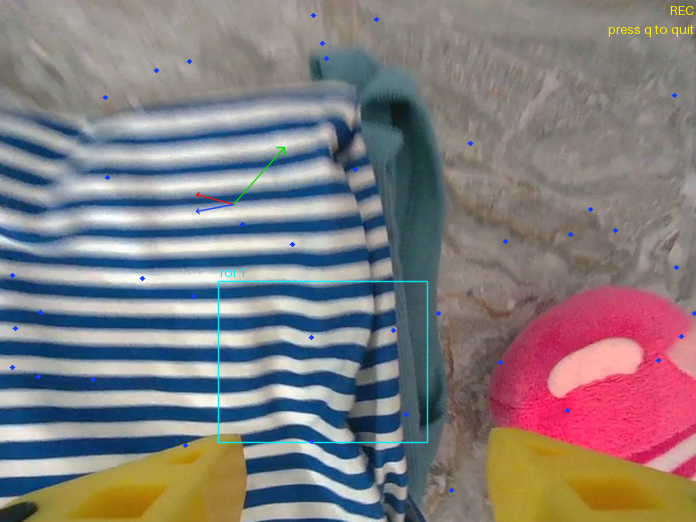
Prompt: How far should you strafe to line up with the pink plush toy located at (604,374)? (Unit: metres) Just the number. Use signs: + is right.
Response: 0.079

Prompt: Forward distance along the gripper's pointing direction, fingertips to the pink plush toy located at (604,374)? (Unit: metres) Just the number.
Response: 0.053

